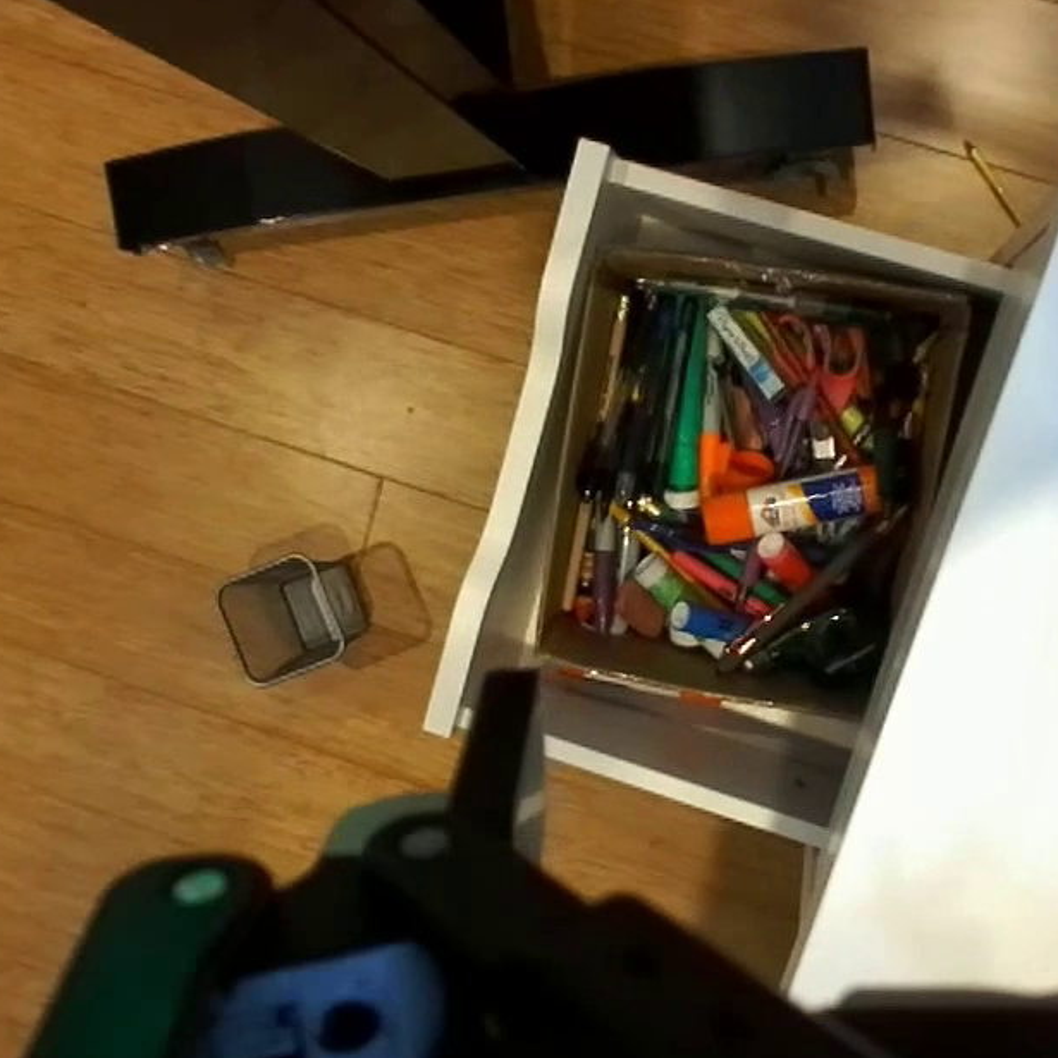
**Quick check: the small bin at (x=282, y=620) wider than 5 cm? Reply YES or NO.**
YES

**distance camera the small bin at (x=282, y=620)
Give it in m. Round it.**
It's 1.16 m away.

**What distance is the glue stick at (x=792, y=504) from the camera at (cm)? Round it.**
The camera is 73 cm from the glue stick at (x=792, y=504).

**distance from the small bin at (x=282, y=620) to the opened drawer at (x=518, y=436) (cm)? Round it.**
It comes to 55 cm.

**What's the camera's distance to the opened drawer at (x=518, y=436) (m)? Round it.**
The camera is 0.69 m from the opened drawer at (x=518, y=436).

